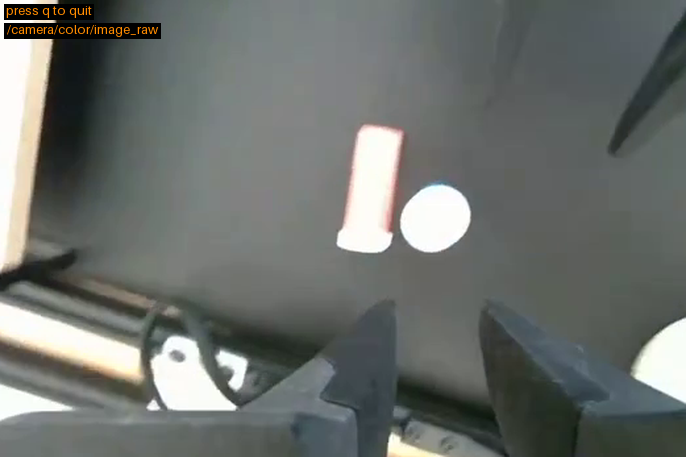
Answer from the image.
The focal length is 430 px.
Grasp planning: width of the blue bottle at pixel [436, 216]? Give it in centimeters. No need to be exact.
3 centimeters.
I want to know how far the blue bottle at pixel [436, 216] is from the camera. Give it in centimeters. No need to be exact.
19 centimeters.
